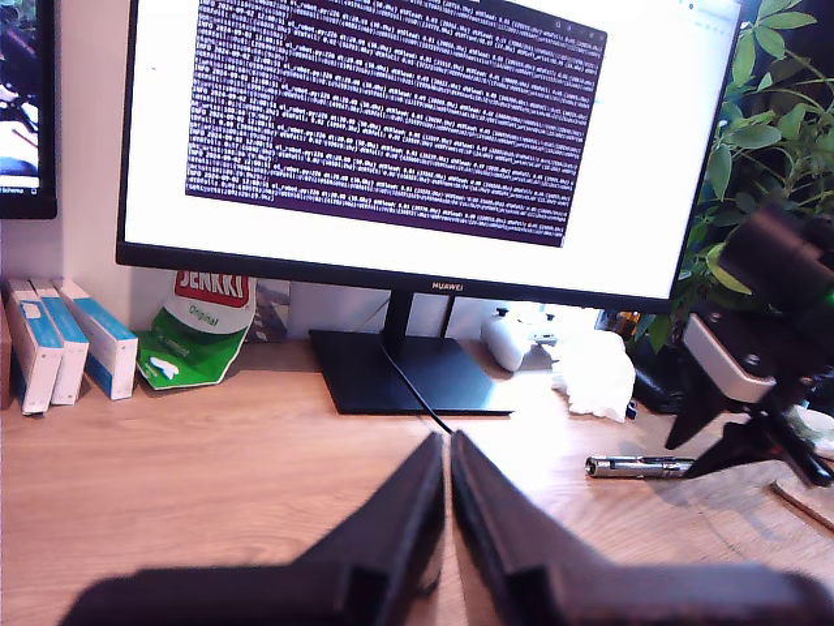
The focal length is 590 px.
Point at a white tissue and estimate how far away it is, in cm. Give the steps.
Location: (594, 371)
Edges: (552, 383), (633, 372)
Apparent size = √((633 - 552)² + (383 - 372)²) = 82 px
Physical size ≈ 9.2 cm
Distance = focal length × physical size / apparent size = 590 × 9.2 / 82 = 66.2 cm
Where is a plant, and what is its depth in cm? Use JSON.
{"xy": [774, 157], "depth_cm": 77.3}
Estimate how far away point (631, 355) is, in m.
0.772
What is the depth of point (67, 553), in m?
0.324
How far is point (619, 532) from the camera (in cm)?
44.9
